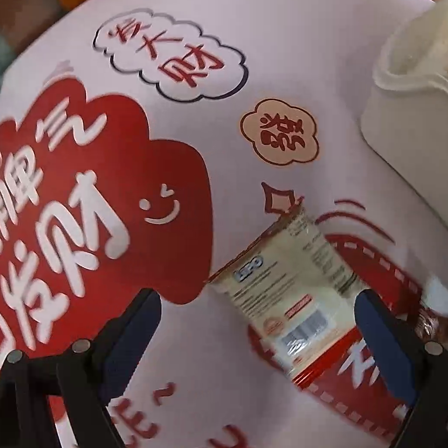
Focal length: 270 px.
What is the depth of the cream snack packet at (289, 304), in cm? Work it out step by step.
Physical span ≈ 5.7 cm
Edge pixels: (256, 332), (343, 260)
Span in pixels = √((343 − 256)² + (332 − 260)²) = 113 px
Depth = focal length × physical span / span in pixels = 270 × 5.7 / 113 = 13.6 cm
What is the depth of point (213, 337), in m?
0.134
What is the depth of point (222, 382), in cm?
12.7
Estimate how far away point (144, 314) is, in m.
0.093
